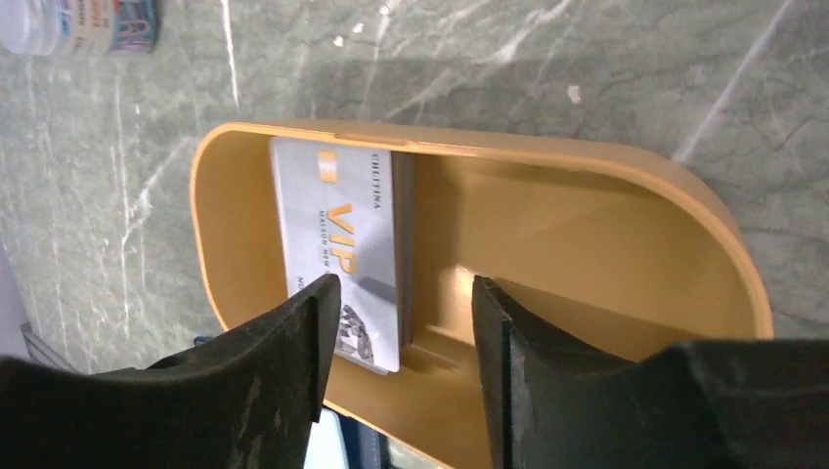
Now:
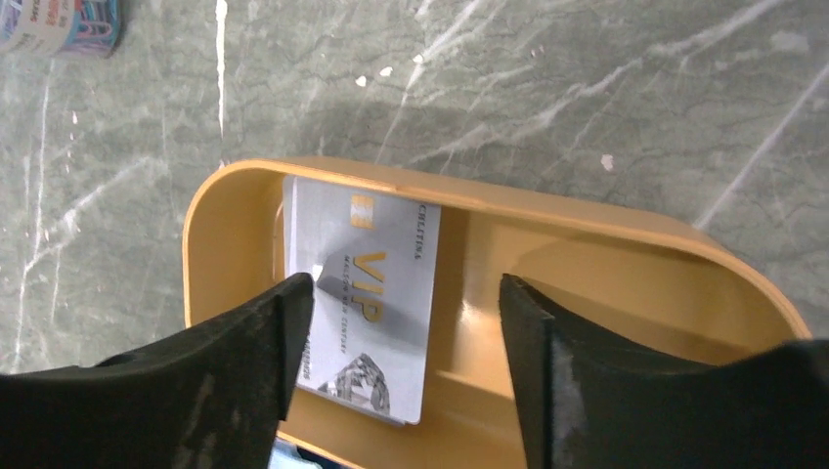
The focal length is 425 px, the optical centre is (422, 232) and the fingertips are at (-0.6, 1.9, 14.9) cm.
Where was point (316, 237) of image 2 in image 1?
[296, 195]
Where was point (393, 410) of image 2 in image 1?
[376, 359]
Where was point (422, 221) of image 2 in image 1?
[376, 169]
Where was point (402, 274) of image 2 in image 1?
[366, 224]
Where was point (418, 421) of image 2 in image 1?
[398, 370]
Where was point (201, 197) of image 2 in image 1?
[199, 164]
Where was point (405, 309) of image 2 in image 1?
[373, 259]
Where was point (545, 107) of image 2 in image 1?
[506, 42]
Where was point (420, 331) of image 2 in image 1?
[388, 281]
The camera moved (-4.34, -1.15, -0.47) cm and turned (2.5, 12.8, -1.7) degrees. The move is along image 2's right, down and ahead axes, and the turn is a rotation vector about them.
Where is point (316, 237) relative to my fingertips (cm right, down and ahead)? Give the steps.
Same point in image 1: (296, 195)
Lens distortion: small
With the camera's turn undone = (296, 195) rotated by (-2.5, -12.8, 1.7) degrees = (185, 205)
Shift in x = 185 - 316 = -131 px
Pixels from centre = 185 - 422 = -237 px
Depth = (focal length * move right - pixels from centre * move ahead) / shift = (425 * (-4.34) - (-237) * (-0.47)) / (-131) = (-1844.5 - 111.39) / (-131) = -1955.89 / (-131) = 14.9 cm
Right of the camera = (x - centre x) * depth / focal length = (316 - 422) * 14.9 / 425 = -3.7 cm
Down from the camera = (y - centre y) * depth / focal length = (237 - 232) * 14.9 / 425 = 0.2 cm
From the fingertips = (right, down, depth) - fingertips = (-3.7, 0.2, 14.9) - (-0.6, 1.9, 14.9) = (-3.1, -1.7, 0.0) cm
Between the fingers? maybe
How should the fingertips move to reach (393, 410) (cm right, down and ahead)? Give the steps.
Same point in image 1: (376, 359)
Lens distortion: small
With the camera's turn undone = (376, 359) rotated by (-2.5, -12.8, 1.7) degrees = (270, 384)
Shift in x = 270 - 393 = -123 px
Pixels from centre = 270 - 422 = -152 px
Depth = (focal length * move right - pixels from centre * move ahead) / shift = (425 * (-4.34) - (-152) * (-0.47)) / (-123) = (-1844.5 - 71.44) / (-123) = -1915.94 / (-123) = 15.6 cm
Right of the camera = (x - centre x) * depth / focal length = (393 - 422) * 15.6 / 425 = -1.1 cm
Down from the camera = (y - centre y) * depth / focal length = (410 - 232) * 15.6 / 425 = 6.5 cm
From the fingertips = (right, down, depth) - fingertips = (-1.1, 6.5, 15.6) - (-0.6, 1.9, 14.9) = (-0.5, 4.6, 0.7) cm
Between the fingers? no
